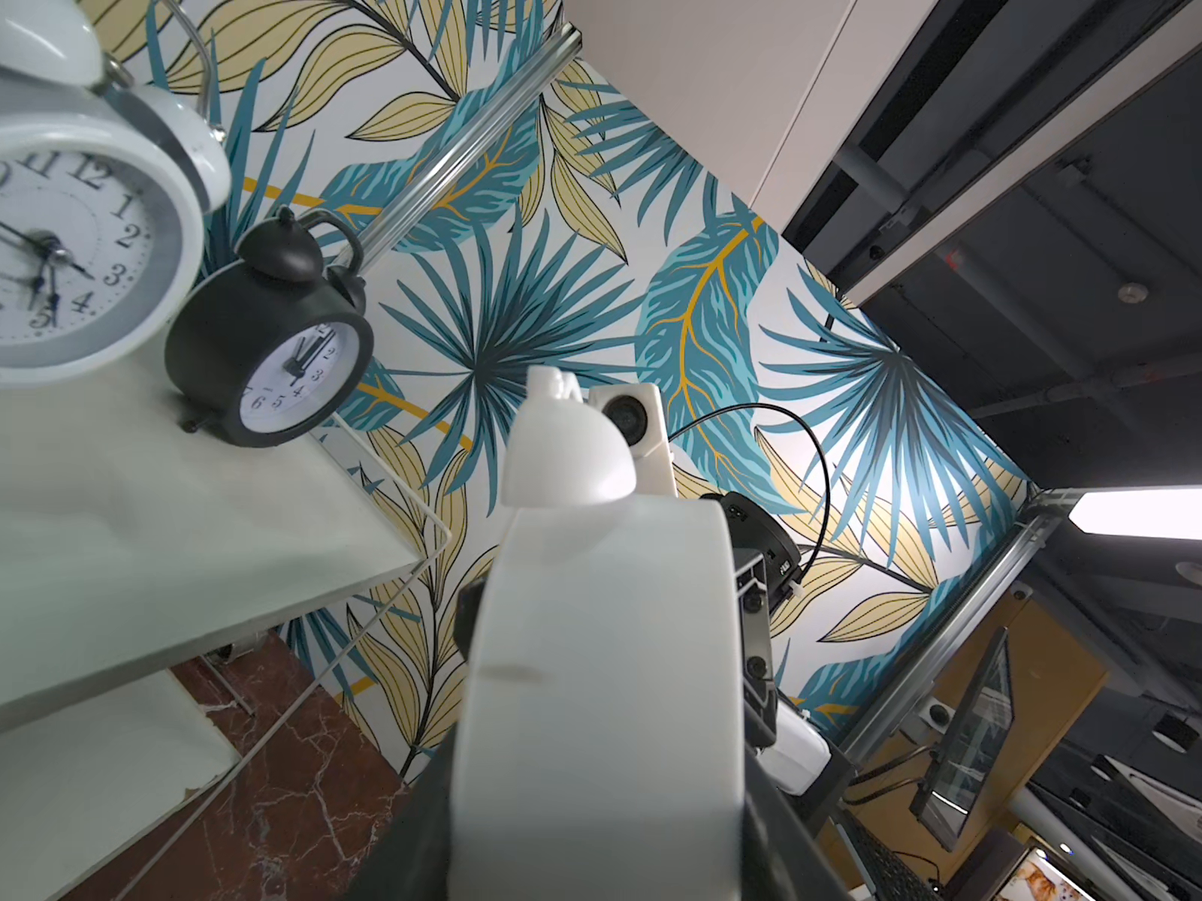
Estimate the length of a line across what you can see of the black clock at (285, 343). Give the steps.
True size ≈ 8.9 cm
Edge pixels: (211, 276), (345, 397)
Size in pixels = √((345 - 211)² + (397 - 276)²) = 181 px
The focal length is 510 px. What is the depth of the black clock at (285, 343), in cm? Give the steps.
Depth = focal length × true size / size in pixels = 510 × 8.9 / 181 = 25.1 cm
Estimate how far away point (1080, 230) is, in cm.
239.5
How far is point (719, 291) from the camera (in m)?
0.79
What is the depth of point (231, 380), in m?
0.23
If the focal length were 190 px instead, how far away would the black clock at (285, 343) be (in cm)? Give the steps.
Depth = focal length × true size / size in pixels = 190 × 8.9 / 181 = 9.3 cm
